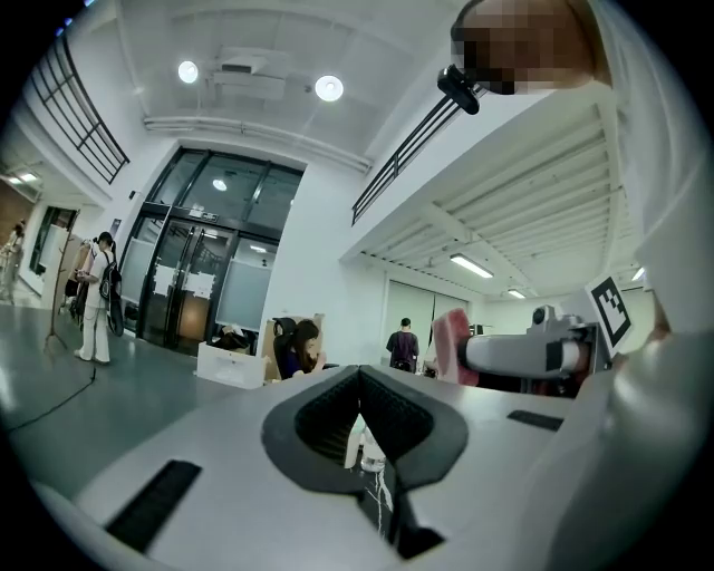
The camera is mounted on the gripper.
Comparing how far the point at (446,244) and the point at (301,168) are from the camera, the nearer is the point at (446,244).
Between the point at (345,210) and the point at (482,307), the one that lies farther from the camera is the point at (482,307).
Along the camera's viewing axis, the point at (287,139) is 292 cm out.
The point at (476,249) appears at a camera distance of 231 cm.
The point at (335,320) appears at a camera distance of 315 cm.
Measured in 3D, the distance from the point at (345,210) to the point at (287,139) is 215 cm.
